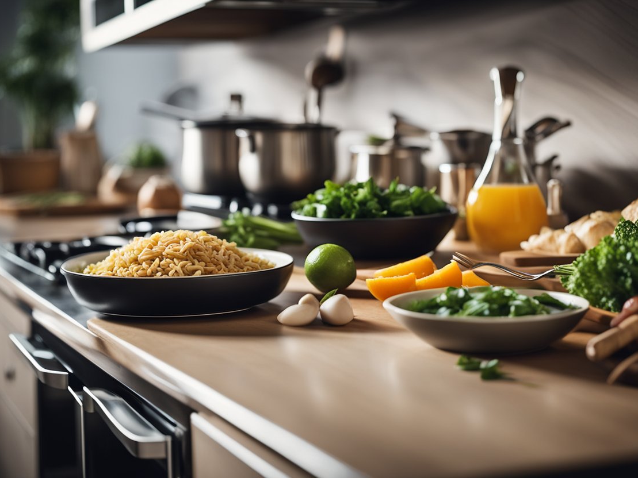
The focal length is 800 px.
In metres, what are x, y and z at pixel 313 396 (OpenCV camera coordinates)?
(0.00, 0.15, 0.76)

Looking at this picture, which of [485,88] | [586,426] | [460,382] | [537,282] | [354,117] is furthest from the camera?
[354,117]

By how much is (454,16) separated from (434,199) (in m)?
0.75

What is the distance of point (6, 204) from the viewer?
294 cm

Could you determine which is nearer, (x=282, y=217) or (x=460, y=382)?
(x=460, y=382)

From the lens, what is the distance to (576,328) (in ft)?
3.27

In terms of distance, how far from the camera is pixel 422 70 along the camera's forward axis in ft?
7.13

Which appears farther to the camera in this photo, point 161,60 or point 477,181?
point 161,60

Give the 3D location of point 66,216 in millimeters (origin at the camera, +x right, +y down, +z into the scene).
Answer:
(-889, -80, 2821)

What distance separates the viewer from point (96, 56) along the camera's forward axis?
14.7 ft

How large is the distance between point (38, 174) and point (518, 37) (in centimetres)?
240

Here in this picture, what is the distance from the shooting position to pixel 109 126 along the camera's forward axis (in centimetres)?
443

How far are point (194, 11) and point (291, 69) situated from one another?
560 millimetres

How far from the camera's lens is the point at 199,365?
0.87 metres

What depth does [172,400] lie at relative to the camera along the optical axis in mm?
880

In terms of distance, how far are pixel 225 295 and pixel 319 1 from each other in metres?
1.22

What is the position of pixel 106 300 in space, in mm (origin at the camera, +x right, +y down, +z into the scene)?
(-297, 86, 1117)

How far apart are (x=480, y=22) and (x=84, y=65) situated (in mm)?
3266

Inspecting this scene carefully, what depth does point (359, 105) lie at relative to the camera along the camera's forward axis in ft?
8.14

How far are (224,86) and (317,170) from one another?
4.48ft

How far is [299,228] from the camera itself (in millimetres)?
1492

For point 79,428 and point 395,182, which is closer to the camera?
point 79,428

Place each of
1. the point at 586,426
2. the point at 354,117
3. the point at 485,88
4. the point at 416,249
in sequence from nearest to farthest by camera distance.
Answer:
1. the point at 586,426
2. the point at 416,249
3. the point at 485,88
4. the point at 354,117
